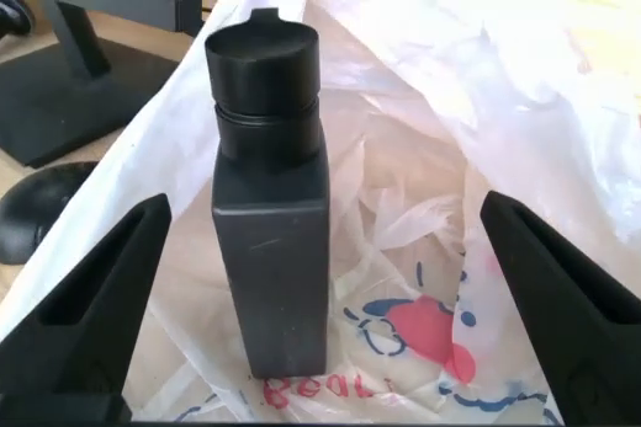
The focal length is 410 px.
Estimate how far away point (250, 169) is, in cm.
11.2
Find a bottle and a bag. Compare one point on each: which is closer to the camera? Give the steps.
Bottle: at (270, 234), depth ≈ 11.1 cm
Bag: at (498, 123), depth ≈ 17.4 cm
Comparison: 11.1 < 17.4
Answer: bottle
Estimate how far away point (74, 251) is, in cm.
13.8
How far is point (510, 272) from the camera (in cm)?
10.2
